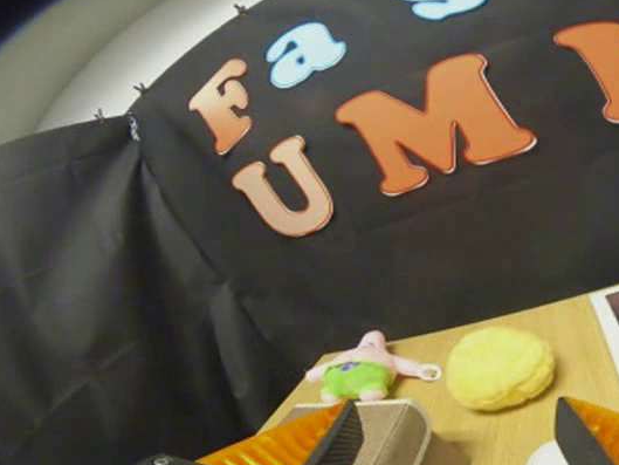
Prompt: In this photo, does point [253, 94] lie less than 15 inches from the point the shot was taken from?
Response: No.

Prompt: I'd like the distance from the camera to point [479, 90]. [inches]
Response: 25.4 inches.

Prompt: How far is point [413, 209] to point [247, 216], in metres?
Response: 0.485 metres.

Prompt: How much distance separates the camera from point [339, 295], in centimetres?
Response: 99.5 centimetres.

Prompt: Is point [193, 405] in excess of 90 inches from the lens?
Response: No.

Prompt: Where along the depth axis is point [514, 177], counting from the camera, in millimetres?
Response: 658 millimetres.

